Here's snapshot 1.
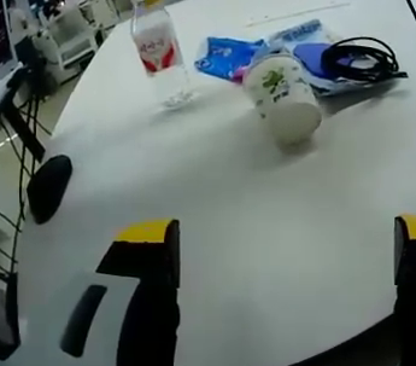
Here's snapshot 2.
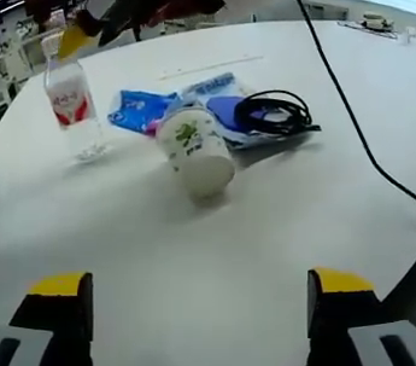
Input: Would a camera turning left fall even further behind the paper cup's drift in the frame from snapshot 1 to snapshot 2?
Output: no
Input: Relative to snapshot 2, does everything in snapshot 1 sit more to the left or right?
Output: right
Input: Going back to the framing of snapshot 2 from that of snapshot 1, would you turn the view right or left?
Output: right
